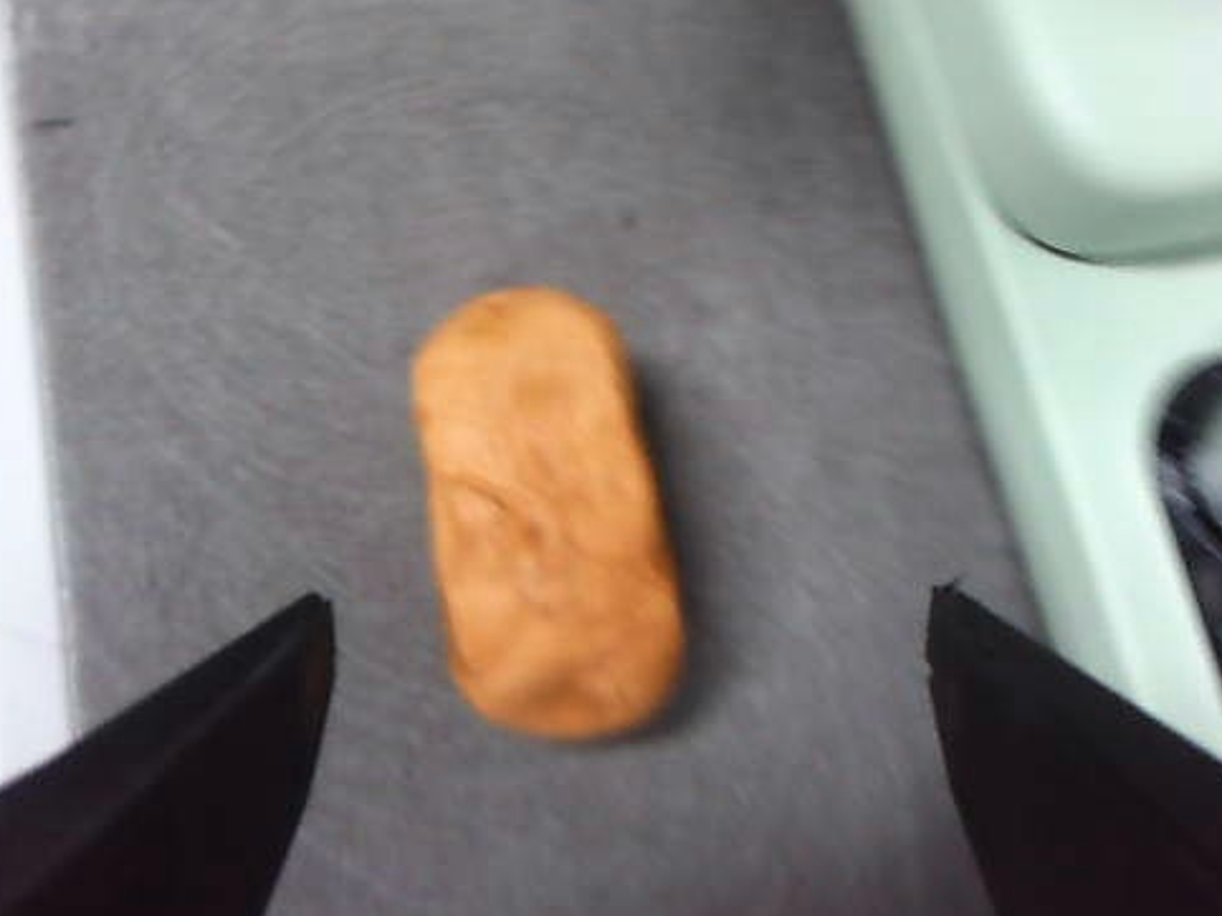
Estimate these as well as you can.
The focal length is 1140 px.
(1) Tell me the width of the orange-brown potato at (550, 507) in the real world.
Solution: 47 millimeters
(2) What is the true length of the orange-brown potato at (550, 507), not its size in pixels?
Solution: 95 millimeters
